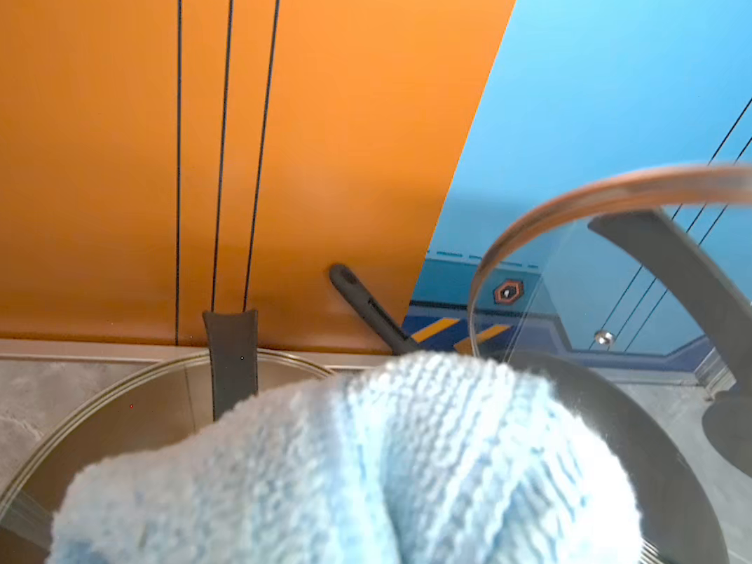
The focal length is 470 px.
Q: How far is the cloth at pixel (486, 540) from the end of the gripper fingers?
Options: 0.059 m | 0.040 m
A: 0.040 m
